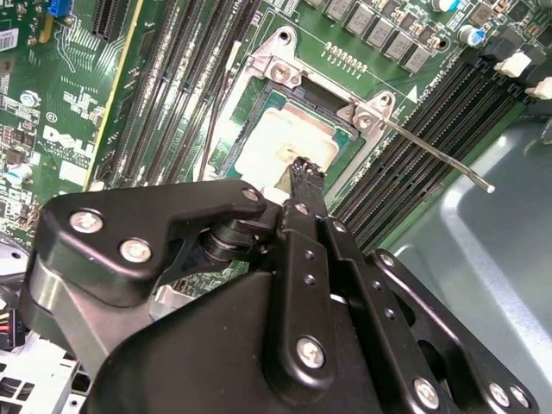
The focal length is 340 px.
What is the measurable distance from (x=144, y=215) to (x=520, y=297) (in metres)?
0.146

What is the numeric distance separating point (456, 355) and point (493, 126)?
12.5cm

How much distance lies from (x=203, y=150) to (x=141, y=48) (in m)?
0.057

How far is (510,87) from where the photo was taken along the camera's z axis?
0.145m

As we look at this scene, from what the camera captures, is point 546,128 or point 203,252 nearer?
point 203,252

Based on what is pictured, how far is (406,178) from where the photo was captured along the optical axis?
7.32 inches

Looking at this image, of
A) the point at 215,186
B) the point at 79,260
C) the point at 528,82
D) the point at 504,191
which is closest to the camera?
the point at 79,260

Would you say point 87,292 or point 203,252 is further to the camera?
point 203,252

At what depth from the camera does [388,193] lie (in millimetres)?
192

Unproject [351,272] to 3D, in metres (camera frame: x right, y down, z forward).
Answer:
(0.022, 0.020, 0.099)

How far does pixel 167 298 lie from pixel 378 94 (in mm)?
142

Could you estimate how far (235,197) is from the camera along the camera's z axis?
0.108 metres

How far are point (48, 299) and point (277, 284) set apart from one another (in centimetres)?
4.8

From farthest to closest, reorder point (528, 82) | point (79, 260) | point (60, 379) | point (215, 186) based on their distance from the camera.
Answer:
1. point (60, 379)
2. point (528, 82)
3. point (215, 186)
4. point (79, 260)

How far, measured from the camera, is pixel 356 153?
0.178 m

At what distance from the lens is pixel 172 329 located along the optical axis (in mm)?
61

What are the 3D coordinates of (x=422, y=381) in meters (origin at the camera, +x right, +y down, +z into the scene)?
(0.030, 0.036, 0.069)

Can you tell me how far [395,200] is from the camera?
0.193m

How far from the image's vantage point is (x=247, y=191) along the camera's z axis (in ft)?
0.377

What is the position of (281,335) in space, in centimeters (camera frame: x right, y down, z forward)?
(0.1, 2.5, 6.4)

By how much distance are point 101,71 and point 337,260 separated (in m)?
0.136

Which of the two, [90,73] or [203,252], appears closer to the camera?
[203,252]

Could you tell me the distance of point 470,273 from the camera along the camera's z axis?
159 mm
